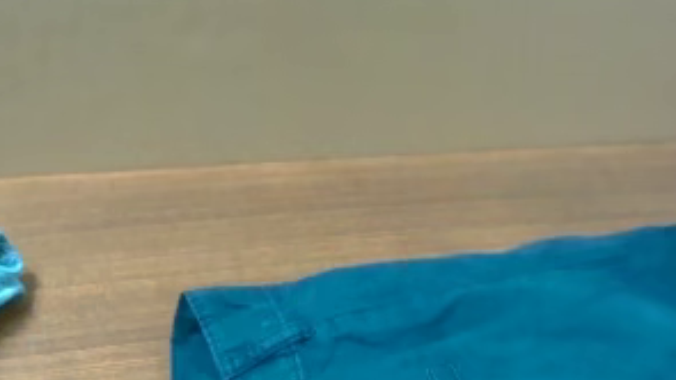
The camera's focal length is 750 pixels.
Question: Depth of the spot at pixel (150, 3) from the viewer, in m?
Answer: 0.545 m.

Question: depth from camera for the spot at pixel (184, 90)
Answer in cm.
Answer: 58.1 cm.

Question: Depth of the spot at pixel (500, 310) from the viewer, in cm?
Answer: 36.4 cm.

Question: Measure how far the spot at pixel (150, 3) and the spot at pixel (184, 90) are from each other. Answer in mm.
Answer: 71 mm.

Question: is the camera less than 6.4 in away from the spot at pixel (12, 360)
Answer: No.

